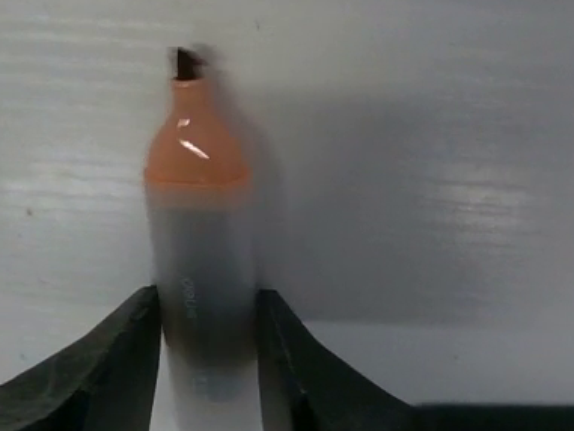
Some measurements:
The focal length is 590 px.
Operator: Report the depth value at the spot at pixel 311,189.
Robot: 5.3 in
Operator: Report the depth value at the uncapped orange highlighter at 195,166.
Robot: 4.8 in
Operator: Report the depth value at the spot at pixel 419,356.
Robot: 6.1 in
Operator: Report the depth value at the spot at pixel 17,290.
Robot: 5.7 in
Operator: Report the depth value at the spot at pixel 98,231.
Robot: 5.4 in
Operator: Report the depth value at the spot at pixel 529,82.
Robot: 4.9 in
